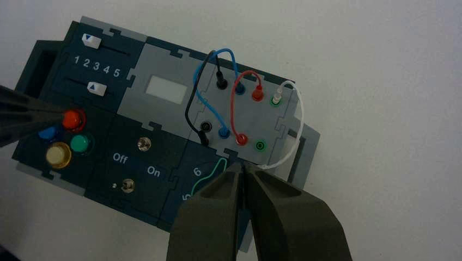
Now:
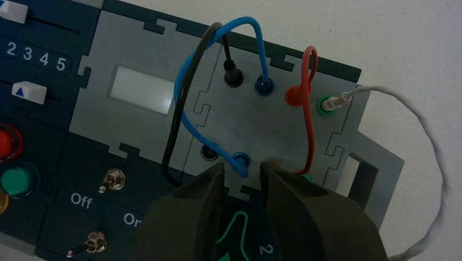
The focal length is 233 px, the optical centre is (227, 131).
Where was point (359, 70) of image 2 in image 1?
[294, 82]
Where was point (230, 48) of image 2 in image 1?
[220, 67]
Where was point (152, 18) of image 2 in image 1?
[175, 49]
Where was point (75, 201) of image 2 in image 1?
[116, 158]
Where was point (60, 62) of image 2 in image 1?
[116, 71]
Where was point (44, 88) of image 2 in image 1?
[105, 86]
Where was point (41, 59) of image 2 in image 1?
[104, 69]
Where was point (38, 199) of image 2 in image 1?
[91, 157]
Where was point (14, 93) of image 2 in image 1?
[89, 87]
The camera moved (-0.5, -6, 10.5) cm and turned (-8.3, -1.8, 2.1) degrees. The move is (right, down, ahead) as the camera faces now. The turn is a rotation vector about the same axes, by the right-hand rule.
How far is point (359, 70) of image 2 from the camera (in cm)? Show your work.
Match in image 1: (294, 82)
Lens distortion: small
Corrected for the turn = (294, 82) rotated by (8.3, 1.8, -2.1) degrees = (303, 42)
Shift in x = 303 - 359 = -56 px
Pixels from centre = 303 - 227 = 76 px
Depth = (focal length × move right - pixels from centre × move ahead) / shift = (233 × (-0.5) - 76 × 10.5) / (-56) = (-116.5 - 798) / (-56) = -914.5 / (-56) = 16.3 cm
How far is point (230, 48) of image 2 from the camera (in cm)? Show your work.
Match in image 1: (220, 67)
Lens distortion: small
Corrected for the turn = (220, 67) rotated by (8.3, 1.8, -2.1) degrees = (224, 29)
Shift in y = 29 - 48 = -19 px
Pixels from centre = 29 - 131 = -102 px
Depth = (focal length × move down - pixels from centre × move ahead) / shift = (233 × (-6) - (-102) × 10.5) / (-19) = (-1398 - (-1071)) / (-19) = -327 / (-19) = 17.2 cm
